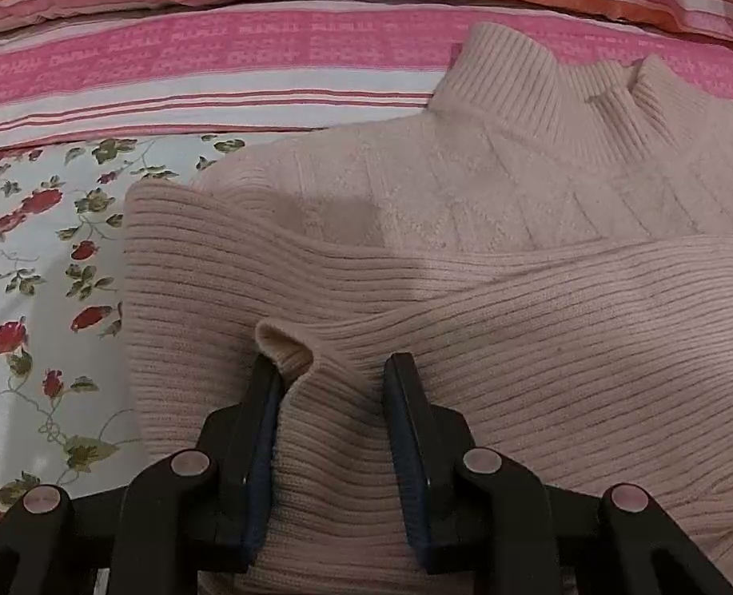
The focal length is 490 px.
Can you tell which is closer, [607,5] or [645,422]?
[645,422]

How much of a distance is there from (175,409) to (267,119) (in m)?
0.138

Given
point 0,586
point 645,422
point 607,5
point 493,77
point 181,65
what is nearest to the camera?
point 0,586

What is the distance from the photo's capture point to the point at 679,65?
0.235 metres

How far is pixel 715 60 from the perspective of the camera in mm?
241

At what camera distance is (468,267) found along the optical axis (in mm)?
144

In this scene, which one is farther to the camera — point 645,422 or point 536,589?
point 645,422

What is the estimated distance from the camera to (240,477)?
75 millimetres

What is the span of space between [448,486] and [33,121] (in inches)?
9.77

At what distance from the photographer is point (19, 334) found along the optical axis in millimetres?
126

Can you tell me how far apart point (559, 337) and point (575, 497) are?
0.056m

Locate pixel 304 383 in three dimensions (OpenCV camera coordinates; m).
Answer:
(-0.013, 0.019, 0.108)

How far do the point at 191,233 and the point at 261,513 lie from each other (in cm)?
7.4

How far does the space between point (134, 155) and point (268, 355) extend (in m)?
0.128

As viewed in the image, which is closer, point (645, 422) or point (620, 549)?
point (620, 549)

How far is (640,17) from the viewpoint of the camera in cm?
24.2

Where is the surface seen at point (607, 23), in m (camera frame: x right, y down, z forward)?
(0.156, -0.167, 0.247)

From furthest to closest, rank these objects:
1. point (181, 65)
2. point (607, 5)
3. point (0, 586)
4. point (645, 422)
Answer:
point (607, 5) → point (181, 65) → point (645, 422) → point (0, 586)

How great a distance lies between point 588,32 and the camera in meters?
0.240

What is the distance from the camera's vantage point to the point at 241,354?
0.394ft

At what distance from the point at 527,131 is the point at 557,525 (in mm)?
154

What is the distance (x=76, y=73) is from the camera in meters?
0.213

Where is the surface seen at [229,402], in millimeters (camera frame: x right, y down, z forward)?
(-33, 26, 114)
